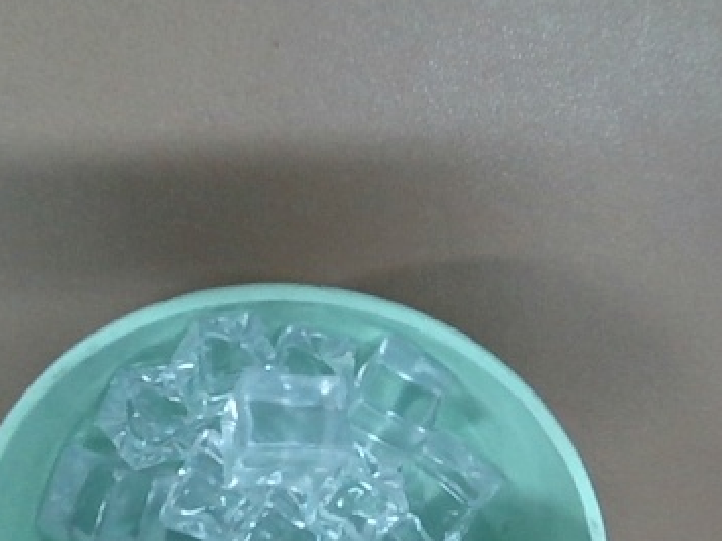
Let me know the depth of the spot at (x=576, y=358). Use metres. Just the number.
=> 0.203
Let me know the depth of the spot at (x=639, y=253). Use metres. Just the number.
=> 0.198
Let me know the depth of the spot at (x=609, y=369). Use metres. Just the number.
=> 0.204
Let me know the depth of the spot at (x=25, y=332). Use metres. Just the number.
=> 0.209
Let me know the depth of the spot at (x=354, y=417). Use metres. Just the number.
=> 0.182
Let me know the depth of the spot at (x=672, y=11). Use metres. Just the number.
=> 0.189
